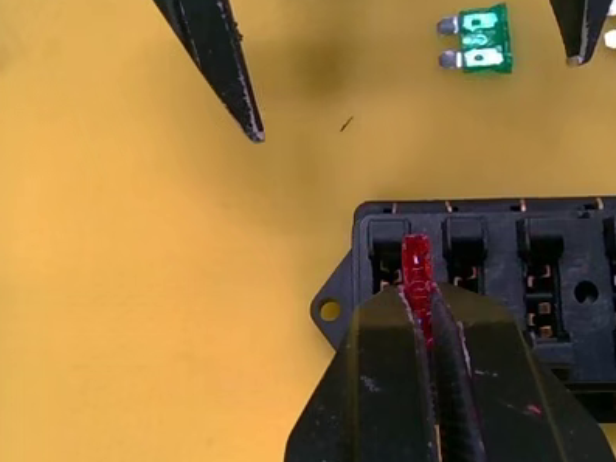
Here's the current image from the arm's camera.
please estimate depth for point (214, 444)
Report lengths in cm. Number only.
14.1

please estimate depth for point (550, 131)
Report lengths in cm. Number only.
15.4

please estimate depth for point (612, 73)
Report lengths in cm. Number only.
15.5

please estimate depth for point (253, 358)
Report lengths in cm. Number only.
14.6

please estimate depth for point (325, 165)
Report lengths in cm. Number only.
15.6

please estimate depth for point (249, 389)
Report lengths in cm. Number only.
14.4

